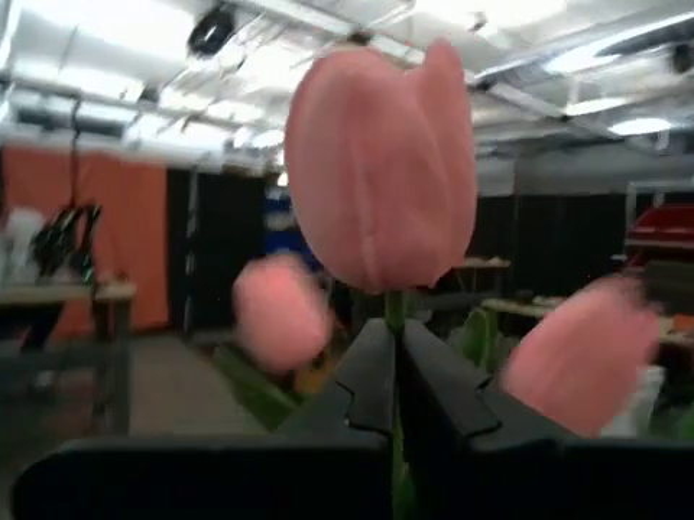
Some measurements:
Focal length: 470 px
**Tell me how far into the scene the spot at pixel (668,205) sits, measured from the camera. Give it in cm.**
349.5 centimetres

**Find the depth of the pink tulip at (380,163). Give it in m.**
0.089 metres

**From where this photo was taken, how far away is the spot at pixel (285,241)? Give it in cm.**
560.6 centimetres

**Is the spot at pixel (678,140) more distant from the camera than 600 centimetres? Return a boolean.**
false

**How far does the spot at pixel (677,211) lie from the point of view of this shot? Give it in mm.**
3401 millimetres

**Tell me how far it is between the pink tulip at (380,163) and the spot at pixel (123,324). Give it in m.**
2.585 metres

